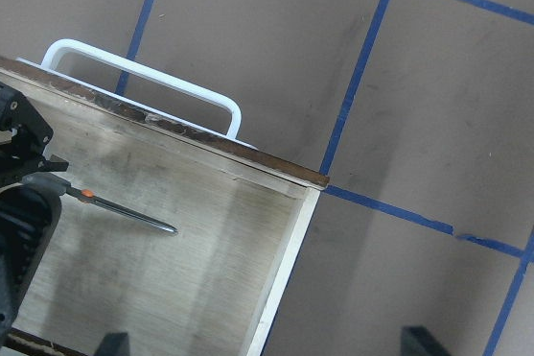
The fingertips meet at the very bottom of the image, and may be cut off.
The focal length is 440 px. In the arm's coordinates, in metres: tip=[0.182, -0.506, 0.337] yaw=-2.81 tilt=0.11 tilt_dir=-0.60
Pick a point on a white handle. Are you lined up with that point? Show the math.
White handle: pixel (61, 46)
Going straight down, the gripper lands at: (261, 242)
Gap right in the picture ~ -0.157 m
Gap up in the picture ~ 0.164 m
Picture right, in the arm's axes = (cos(yaw), sin(yaw)) = (cos(-2.81), sin(-2.81)) = (-0.946, -0.326)
Picture up, in the arm's axes = (-sin(yaw), cos(yaw)) = (0.326, -0.946)
Move = gap right * picture right + gap up * picture up = -0.157 * (-0.946, -0.326) + 0.164 * (0.326, -0.946) = (0.202, -0.104) m
Target = tip + move = (0.182, -0.506) + (0.202, -0.104) = (0.384, -0.610) m
Distance to move = sqrt(0.202**2 + (-0.104)**2) = 0.227 m
Lined up (within 0.02 m)? 0.227 >= 0.02, so no
